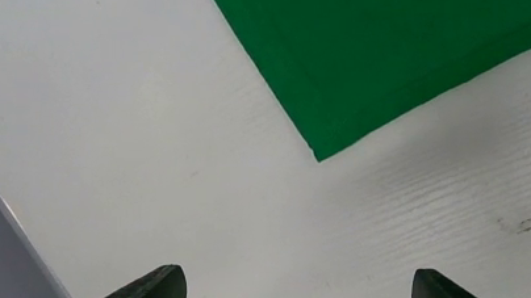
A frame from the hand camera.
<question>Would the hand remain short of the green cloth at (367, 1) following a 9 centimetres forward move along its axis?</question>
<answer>yep</answer>
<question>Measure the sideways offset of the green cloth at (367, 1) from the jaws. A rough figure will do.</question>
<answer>right by 3 centimetres</answer>
